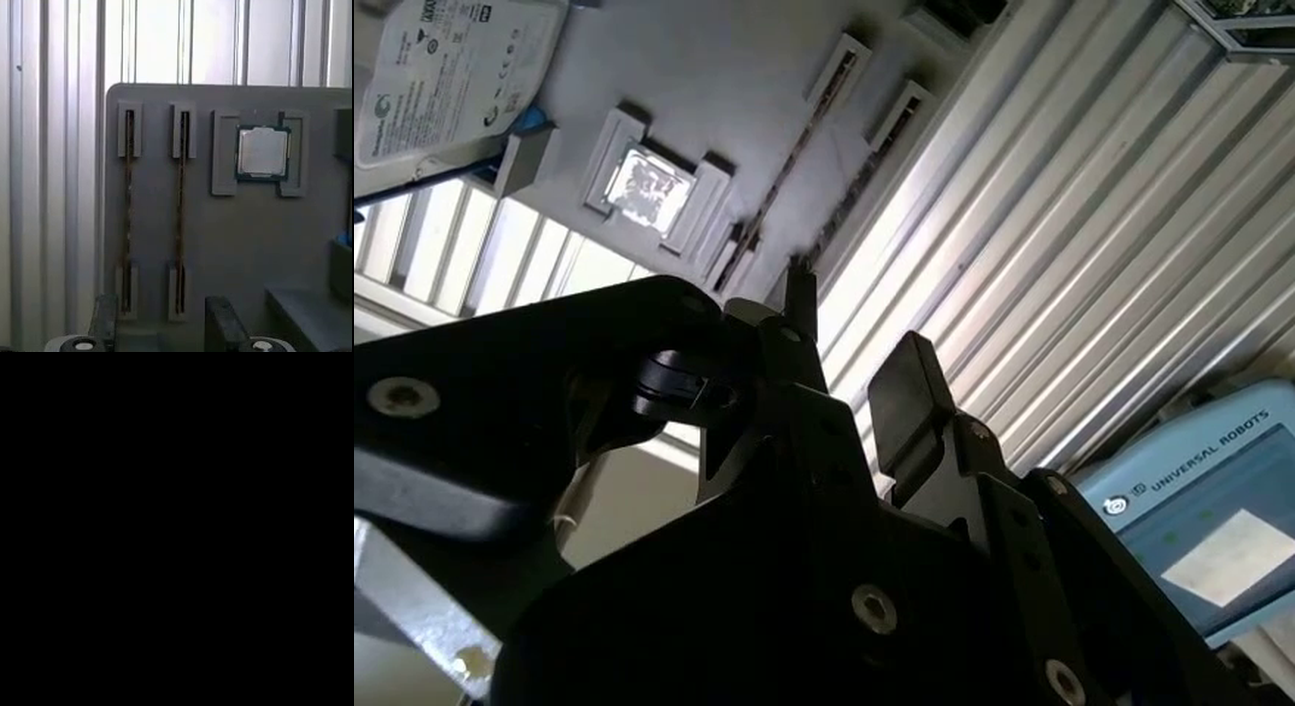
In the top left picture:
the grey holder at (248,267) camera distance (inches):
13
